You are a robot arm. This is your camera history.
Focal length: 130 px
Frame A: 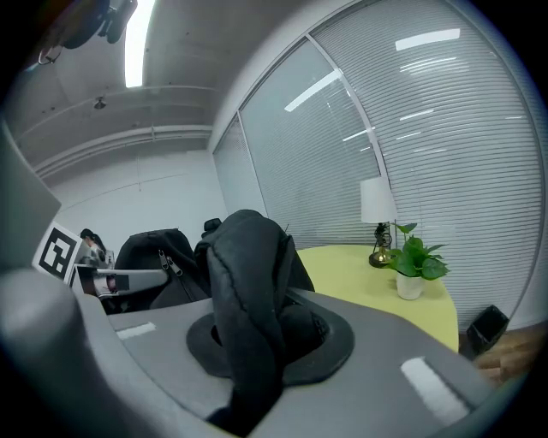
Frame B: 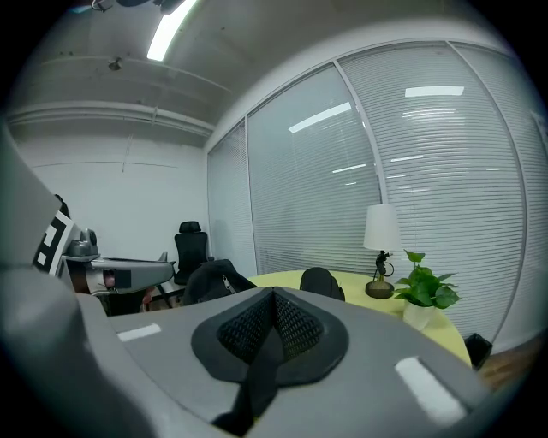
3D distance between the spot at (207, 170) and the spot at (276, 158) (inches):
60.9
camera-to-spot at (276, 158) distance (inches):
41.9
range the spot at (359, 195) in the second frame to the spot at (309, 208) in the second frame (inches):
13.4
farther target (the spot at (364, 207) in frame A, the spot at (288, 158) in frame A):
spot at (288, 158) in frame A
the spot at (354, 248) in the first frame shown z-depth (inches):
28.5
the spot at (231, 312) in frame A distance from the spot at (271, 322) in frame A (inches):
1.0
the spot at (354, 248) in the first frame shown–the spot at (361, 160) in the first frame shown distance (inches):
21.1
